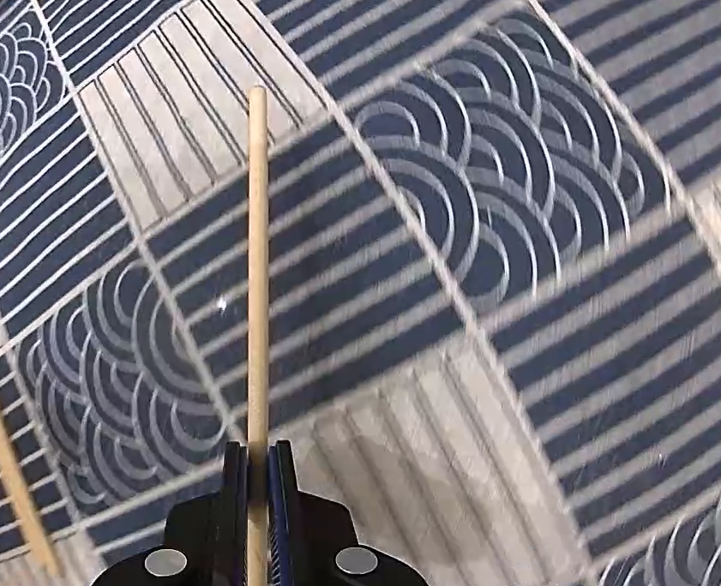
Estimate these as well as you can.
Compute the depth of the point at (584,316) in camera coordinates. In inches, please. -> 5.3 in
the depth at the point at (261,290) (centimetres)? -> 13.6 cm
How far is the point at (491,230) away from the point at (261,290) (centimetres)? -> 6.4 cm
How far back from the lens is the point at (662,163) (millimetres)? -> 133 mm
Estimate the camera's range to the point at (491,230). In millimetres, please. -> 141 mm
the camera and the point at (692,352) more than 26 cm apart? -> no
